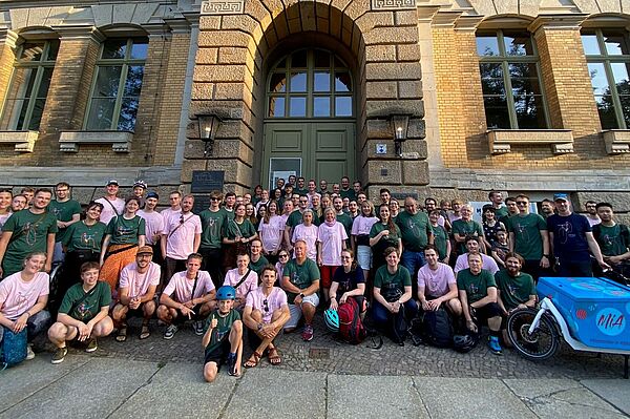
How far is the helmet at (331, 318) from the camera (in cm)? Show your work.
Endpoints: (329, 308), (333, 332)
Actual size ≈ 37.0 cm
Size in pixels = √((333 - 329)² + (332 - 308)²) = 24 px
Focal length ≈ 290 px
Distance from the camera = focal length · actual size / size in pixels = 290 · 37.0 / 24 = 447.1 cm
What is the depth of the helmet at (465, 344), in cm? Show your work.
Endpoints: (452, 343), (477, 343)
Actual size ≈ 34.6 cm
Size in pixels = 477 - 452 = 25 px
Distance from the camera = focal length · actual size / size in pixels = 290 · 34.6 / 25 = 401.4 cm
